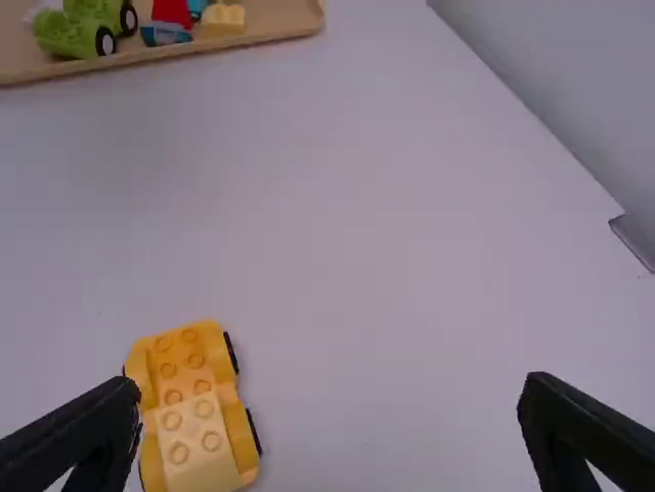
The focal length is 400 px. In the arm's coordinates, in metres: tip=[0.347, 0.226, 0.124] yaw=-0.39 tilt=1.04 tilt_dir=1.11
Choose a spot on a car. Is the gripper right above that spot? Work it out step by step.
Car: at (189, 394)
Where the gripper would land: (299, 465)
Error right in the image ≈ -0.061 m
Error up in the image ≈ 0.031 m
Image right, in the arm's axes = (cos(yaw), sin(yaw)) = (cos(-0.39), sin(-0.39)) = (0.925, -0.380)
Image up, in the arm's axes = (-sin(yaw), cos(yaw)) = (0.380, 0.925)
Move = error right × image right + error up × image up = -0.061 × (0.925, -0.380) + 0.031 × (0.380, 0.925) = (-0.045, 0.052) m
Target = tip + move = (0.347, 0.226) + (-0.045, 0.052) = (0.302, 0.278) m
Length of the move = √((-0.045)² + 0.052²) = 0.069 m
Lined up (within 0.02 m)? 0.069 ≥ 0.02, so no
